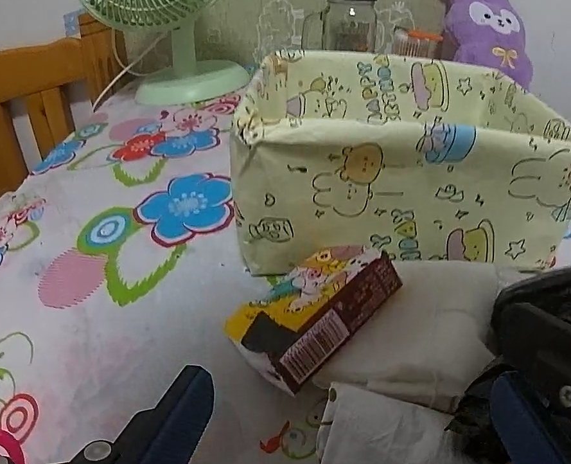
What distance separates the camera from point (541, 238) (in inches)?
8.02

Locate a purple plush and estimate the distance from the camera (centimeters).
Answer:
(489,33), 48.5 centimeters

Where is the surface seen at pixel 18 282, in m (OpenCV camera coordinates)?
(-0.202, 0.032, 0.245)

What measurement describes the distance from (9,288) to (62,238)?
60 millimetres

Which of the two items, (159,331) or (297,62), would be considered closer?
(159,331)

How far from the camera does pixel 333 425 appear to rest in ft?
0.390

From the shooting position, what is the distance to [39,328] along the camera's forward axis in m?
0.211

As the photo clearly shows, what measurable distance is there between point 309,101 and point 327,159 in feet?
0.491

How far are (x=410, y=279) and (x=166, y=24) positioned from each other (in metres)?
0.431

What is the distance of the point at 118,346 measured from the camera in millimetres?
200

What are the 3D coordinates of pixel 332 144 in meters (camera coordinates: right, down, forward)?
(0.020, -0.039, 0.174)

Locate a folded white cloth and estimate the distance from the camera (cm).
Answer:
[422, 333], 14.9 cm

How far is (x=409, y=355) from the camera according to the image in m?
0.143

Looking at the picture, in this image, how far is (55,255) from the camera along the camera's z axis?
0.266 metres

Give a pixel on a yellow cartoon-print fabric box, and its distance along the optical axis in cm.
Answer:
[410,175], 18.6 cm

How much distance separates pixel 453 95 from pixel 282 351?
0.259 metres

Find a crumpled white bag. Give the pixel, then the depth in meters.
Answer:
(389, 443), 0.110 meters

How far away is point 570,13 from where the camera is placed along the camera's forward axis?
1.729 ft

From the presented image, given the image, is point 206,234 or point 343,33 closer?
point 206,234

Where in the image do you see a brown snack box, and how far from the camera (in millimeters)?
(320,322), 155 millimeters

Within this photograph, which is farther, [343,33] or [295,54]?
[343,33]

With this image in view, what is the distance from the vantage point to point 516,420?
7.4 cm
